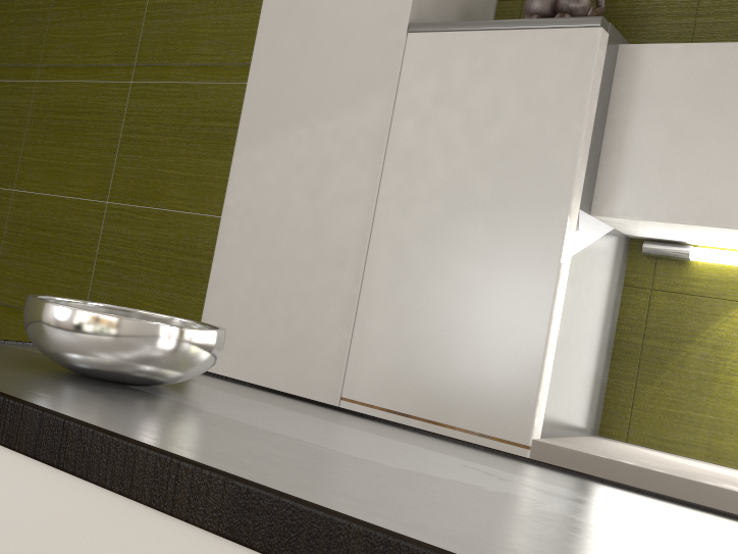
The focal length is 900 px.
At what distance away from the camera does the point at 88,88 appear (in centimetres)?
311

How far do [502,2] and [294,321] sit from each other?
1.20m

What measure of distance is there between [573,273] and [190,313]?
3.80 ft

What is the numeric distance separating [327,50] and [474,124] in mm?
544

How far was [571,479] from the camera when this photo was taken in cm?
127

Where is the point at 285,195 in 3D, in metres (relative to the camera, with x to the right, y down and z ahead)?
(-0.24, -0.23, 2.57)

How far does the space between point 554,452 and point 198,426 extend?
1.17 m

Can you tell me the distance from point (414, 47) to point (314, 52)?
1.09 ft

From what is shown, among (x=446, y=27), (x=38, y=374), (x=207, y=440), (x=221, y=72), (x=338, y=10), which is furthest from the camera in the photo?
(x=221, y=72)

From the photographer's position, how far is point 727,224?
2062 millimetres

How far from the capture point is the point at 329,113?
253 cm

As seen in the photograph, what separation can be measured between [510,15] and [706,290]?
103 cm

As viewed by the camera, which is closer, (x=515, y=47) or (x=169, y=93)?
(x=515, y=47)

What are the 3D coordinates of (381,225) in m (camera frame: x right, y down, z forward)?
(0.03, -0.14, 2.39)

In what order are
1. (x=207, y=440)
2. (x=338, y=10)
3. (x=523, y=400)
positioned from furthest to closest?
1. (x=338, y=10)
2. (x=523, y=400)
3. (x=207, y=440)

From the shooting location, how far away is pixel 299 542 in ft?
2.56

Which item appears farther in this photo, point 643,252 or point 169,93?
point 169,93

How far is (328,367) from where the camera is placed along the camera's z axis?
2422 mm

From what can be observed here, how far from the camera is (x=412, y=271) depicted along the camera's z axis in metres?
2.32

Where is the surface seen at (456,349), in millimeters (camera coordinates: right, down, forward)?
(212, 176, 2231)

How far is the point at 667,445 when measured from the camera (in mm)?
2396

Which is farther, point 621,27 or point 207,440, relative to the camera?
point 621,27

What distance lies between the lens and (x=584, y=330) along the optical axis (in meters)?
2.30
